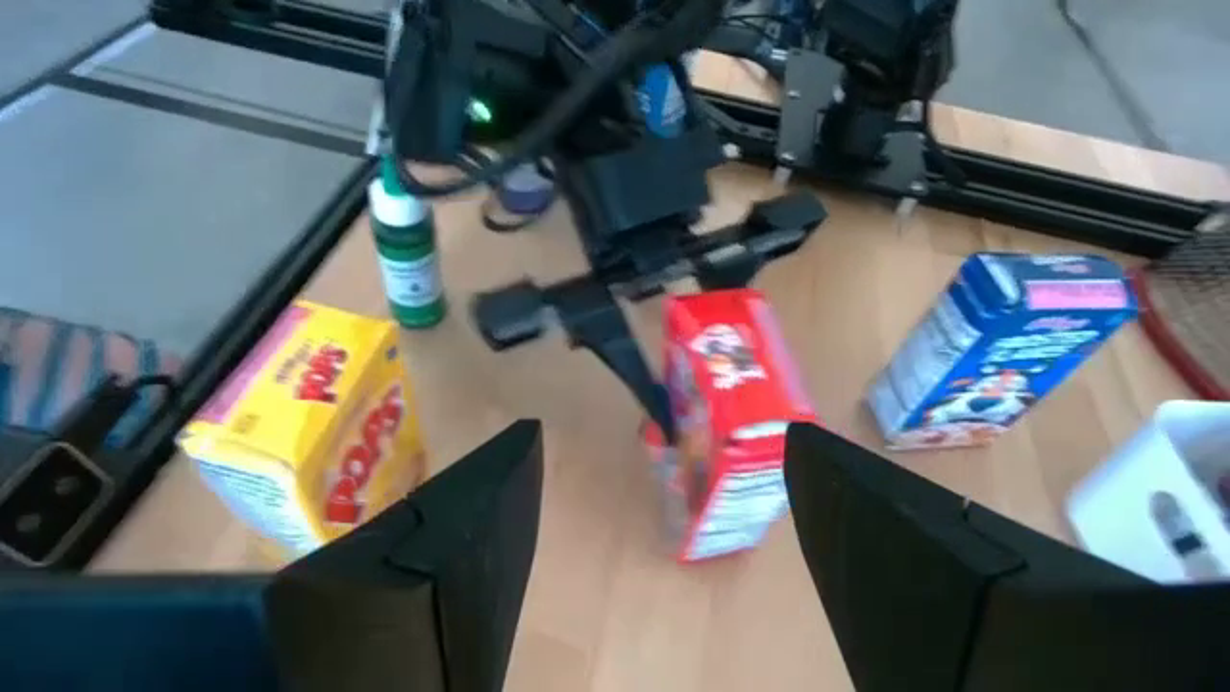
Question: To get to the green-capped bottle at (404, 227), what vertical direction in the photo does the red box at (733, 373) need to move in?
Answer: up

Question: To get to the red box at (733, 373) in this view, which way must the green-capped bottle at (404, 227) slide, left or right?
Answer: right

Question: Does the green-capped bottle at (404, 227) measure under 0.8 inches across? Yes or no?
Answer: No

